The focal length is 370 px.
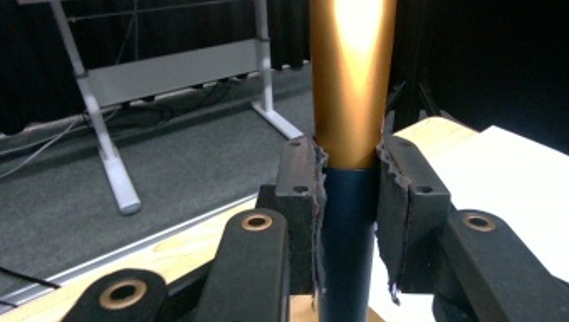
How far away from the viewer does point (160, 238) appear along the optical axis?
1.234m

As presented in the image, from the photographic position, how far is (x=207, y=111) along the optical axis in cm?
195.9

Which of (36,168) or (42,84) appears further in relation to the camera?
(42,84)

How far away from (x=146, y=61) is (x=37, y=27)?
1.877 ft

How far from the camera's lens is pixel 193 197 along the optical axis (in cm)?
140.2

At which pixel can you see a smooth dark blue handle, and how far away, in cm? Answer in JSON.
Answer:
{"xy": [348, 247], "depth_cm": 9.4}

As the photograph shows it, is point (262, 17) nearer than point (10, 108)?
Yes

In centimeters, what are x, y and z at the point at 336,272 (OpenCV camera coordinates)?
(1.4, 3.0, 9.6)

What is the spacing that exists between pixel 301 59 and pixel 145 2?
1.062 metres

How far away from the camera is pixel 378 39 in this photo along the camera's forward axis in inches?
3.01

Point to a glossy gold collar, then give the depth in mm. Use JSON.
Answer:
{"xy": [353, 71], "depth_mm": 78}

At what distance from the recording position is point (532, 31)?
0.894 meters

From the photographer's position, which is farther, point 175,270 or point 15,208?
point 15,208

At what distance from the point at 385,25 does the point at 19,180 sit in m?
1.816

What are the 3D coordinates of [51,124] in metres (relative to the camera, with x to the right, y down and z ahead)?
(-1.149, -0.180, 1.883)

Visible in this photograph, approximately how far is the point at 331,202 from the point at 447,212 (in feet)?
0.100

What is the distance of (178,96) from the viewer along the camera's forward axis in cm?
210.6

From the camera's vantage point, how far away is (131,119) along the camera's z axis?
1.903 m

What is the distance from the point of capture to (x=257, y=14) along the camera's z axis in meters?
1.583
